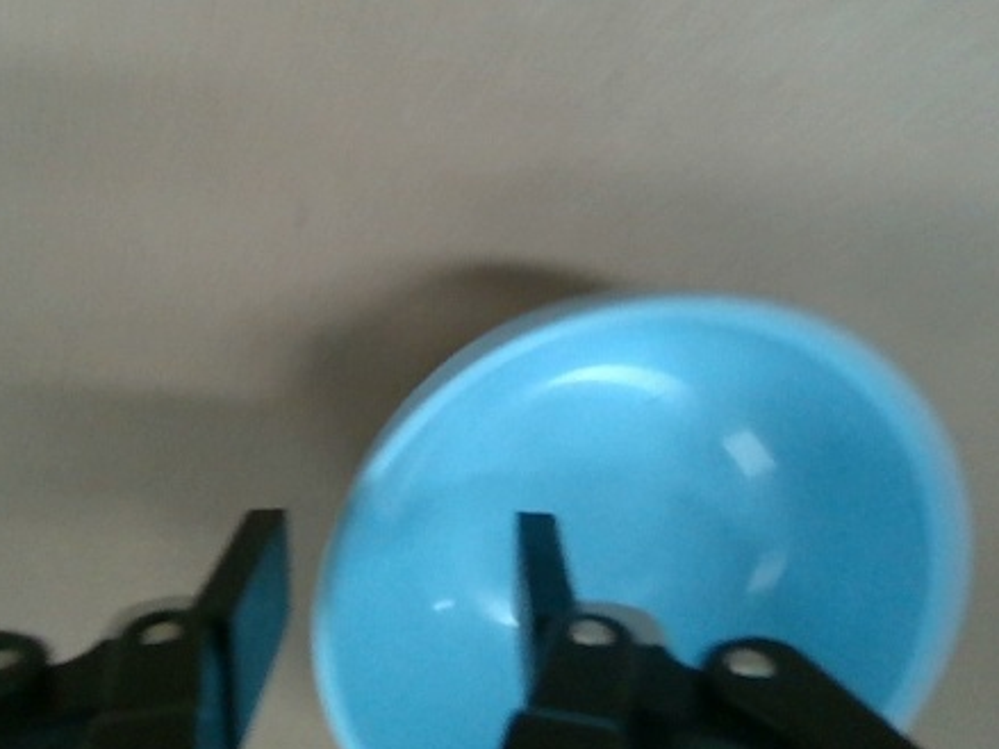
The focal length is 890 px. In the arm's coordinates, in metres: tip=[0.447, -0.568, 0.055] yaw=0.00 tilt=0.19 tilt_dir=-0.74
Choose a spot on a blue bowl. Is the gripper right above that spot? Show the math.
Blue bowl: pixel (697, 504)
Going straight down, the gripper lands at: (388, 530)
Gap right in the picture: about 0.073 m
Gap up in the picture: about -0.005 m, ignoring height (the point only appears above the landing spot because of the viewpoint)
Picture right, in the arm's axes = (cos(yaw), sin(yaw)) = (cos(0.00), sin(0.00)) = (1.000, 0.000)
Picture up, in the arm's axes = (-sin(yaw), cos(yaw)) = (0.000, 1.000)
Move = gap right * picture right + gap up * picture up = 0.073 * (1.000, 0.000) + (-0.005) * (0.000, 1.000) = (0.073, -0.005) m
New position = tip + move = (0.447, -0.568) + (0.073, -0.005) = (0.520, -0.573) m
Length of the move = sqrt(0.073^2 + (-0.005)^2) = 0.073 m
Lined up (within 0.02 m)? 0.073 >= 0.02, so no
